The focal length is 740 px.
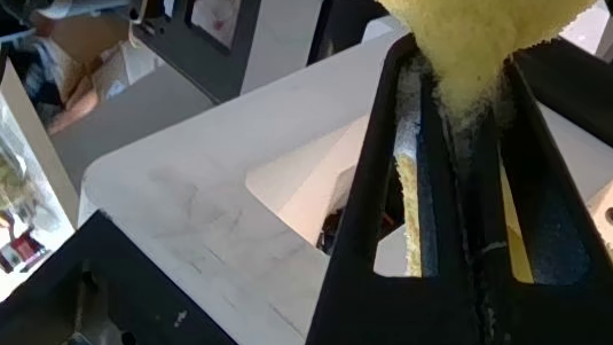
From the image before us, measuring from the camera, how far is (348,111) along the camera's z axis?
366 millimetres

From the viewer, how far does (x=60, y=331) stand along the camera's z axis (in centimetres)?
29.1

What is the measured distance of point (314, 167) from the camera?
346mm

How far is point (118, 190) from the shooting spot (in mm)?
294

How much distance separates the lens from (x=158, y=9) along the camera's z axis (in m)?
0.60

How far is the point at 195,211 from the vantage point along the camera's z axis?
0.29 m

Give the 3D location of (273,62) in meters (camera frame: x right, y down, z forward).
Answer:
(-0.023, -0.079, 0.529)

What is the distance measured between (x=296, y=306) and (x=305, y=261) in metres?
0.02

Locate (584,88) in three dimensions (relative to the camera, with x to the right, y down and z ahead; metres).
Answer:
(0.177, -0.053, 0.454)

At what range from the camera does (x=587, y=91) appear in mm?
452

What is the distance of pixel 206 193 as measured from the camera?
0.30 m

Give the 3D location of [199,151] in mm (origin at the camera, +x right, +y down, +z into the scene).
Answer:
(-45, -10, 320)

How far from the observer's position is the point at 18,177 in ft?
5.43
